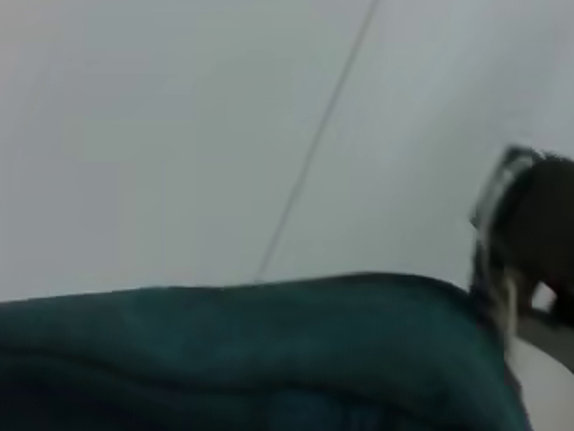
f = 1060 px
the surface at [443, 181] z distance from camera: 95 cm
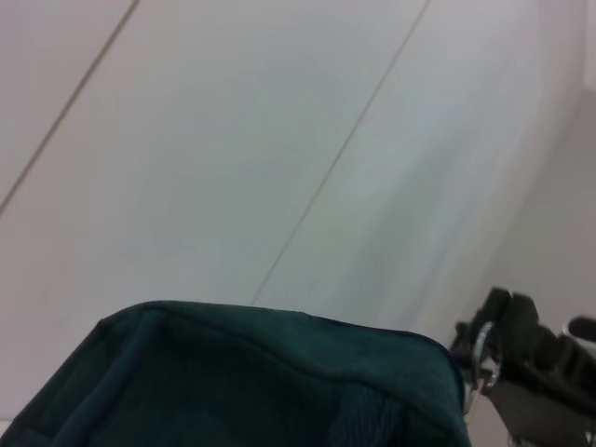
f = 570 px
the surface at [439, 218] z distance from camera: 117 cm
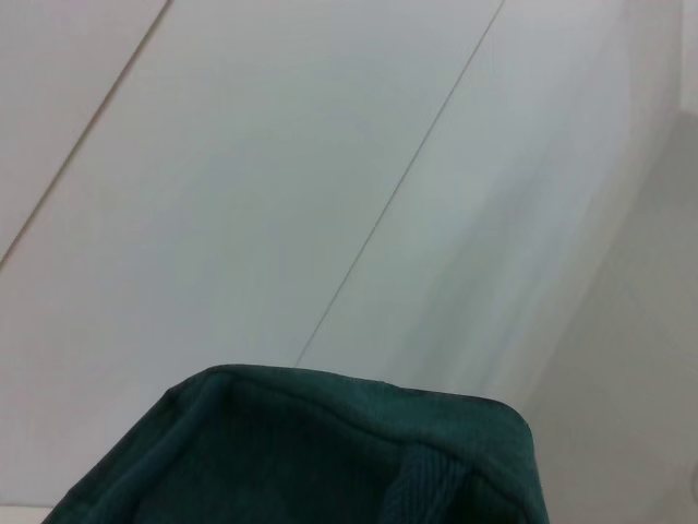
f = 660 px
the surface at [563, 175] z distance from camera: 120 cm
